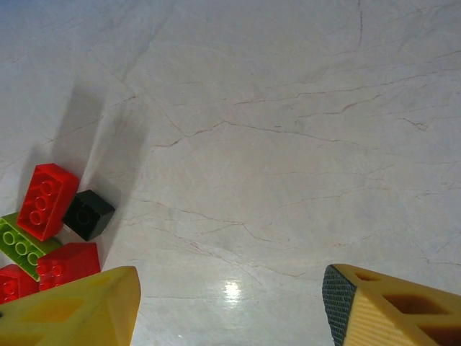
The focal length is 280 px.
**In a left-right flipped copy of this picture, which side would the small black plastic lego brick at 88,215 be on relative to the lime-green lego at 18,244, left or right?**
left

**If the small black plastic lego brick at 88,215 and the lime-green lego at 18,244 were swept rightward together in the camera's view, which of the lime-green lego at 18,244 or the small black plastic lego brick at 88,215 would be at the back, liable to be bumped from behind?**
the lime-green lego

